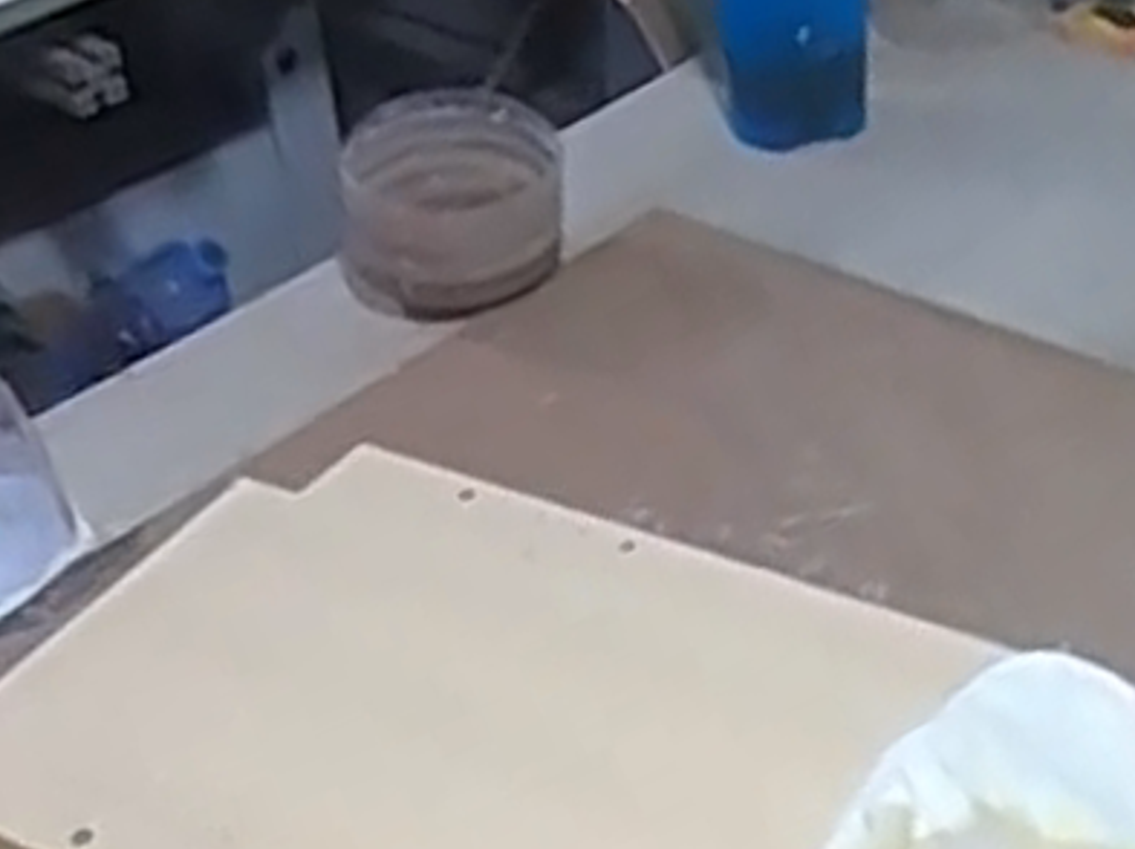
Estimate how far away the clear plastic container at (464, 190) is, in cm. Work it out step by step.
Opposite edges: (454, 87), (454, 319)
Physical size ~ 10.8 cm
Size in pixels = 319 - 87 = 232 px
Focal length ~ 2070 px
Depth = focal length * physical size / size in pixels = 2070 * 10.8 / 232 = 96.4 cm
